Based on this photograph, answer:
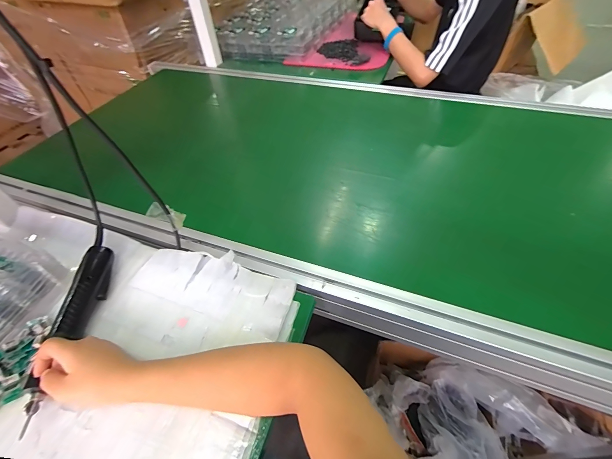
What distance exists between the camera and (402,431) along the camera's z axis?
2.759ft

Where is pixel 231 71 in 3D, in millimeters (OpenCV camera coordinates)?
(-262, -553, 1025)

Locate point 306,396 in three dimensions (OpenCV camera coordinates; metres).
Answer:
(0.001, 0.157, 0.276)

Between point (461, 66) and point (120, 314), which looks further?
point (461, 66)

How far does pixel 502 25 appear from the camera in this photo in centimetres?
90.3

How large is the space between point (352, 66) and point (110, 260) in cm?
87.3

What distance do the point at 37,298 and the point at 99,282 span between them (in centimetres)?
7.8

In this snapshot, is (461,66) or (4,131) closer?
(461,66)

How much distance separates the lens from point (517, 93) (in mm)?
1099

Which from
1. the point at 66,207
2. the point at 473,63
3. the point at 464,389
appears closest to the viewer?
the point at 66,207

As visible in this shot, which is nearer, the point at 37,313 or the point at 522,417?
the point at 37,313

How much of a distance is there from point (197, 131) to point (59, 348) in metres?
0.930

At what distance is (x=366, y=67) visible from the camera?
3.072 ft

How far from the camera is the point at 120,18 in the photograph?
1257mm

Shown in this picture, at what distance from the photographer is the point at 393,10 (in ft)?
4.244

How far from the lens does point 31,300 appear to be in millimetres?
395

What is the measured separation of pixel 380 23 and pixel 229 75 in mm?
536

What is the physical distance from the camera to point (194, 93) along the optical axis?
1.036 metres

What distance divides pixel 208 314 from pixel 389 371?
0.845 metres

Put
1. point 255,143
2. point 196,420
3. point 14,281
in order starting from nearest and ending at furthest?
point 196,420 < point 14,281 < point 255,143

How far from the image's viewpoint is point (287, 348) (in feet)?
1.068

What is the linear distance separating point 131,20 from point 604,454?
2.023 m

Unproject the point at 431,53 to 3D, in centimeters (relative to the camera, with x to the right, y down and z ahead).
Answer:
(37.6, -53.0, 88.2)
